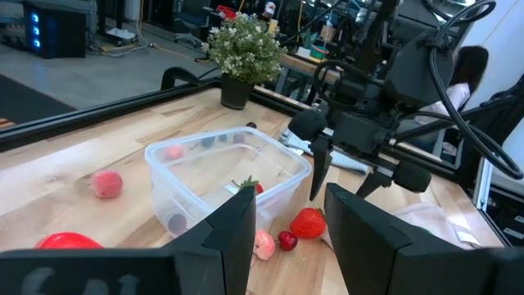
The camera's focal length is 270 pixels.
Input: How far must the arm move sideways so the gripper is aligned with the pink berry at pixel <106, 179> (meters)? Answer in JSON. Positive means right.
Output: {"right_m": -0.187}
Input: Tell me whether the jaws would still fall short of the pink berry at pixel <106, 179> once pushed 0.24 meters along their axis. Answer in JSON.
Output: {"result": false}
